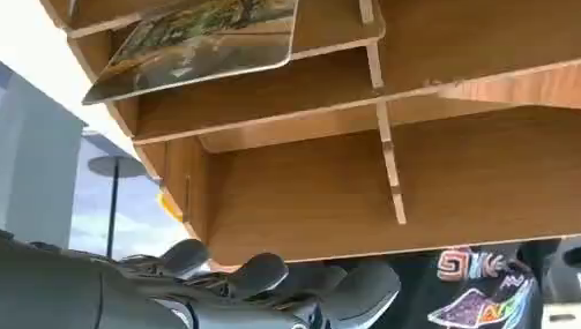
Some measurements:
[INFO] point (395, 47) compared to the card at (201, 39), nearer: the card at (201, 39)
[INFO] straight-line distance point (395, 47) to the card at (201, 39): 8.8 cm
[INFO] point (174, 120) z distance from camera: 20.8 cm
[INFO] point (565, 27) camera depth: 18.9 cm
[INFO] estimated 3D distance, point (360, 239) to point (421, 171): 4.8 cm
